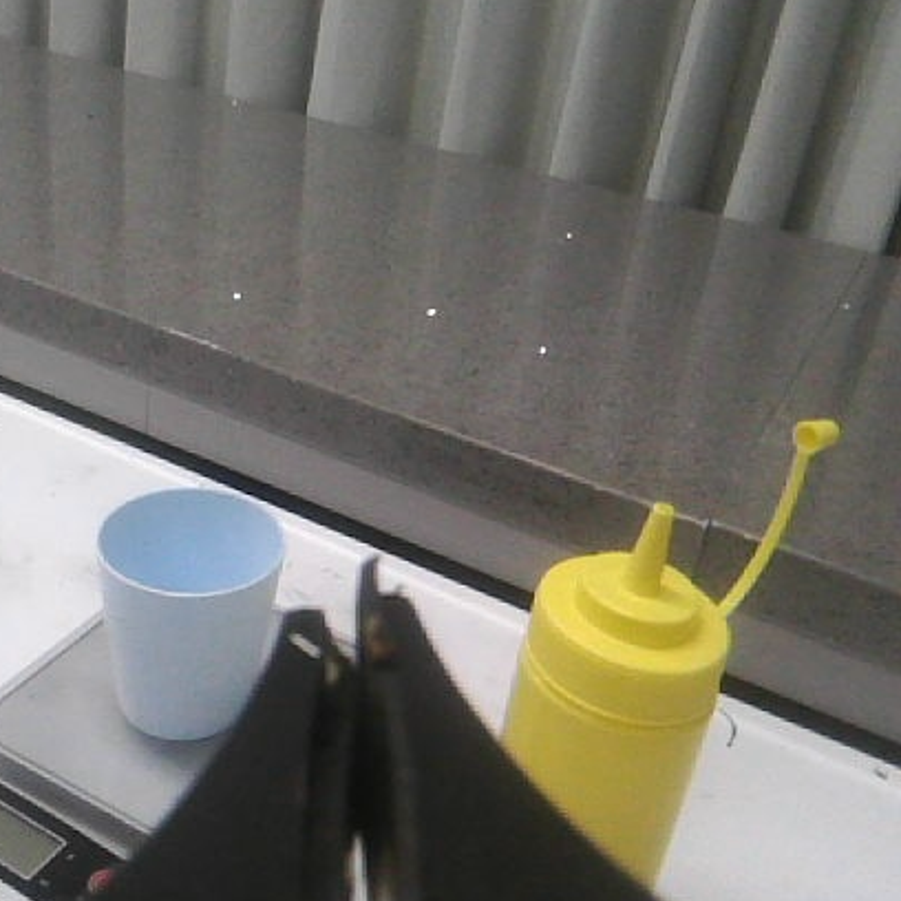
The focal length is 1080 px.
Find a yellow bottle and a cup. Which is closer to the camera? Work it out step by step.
Yellow bottle: at (626, 652), depth ~ 33.3 cm
Cup: at (193, 557), depth ~ 46.0 cm
Comparison: 33.3 < 46.0
Answer: yellow bottle
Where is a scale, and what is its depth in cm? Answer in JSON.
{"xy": [20, 824], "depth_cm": 42.1}
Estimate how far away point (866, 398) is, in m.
0.714
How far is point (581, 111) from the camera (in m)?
1.149
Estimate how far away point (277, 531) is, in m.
0.437
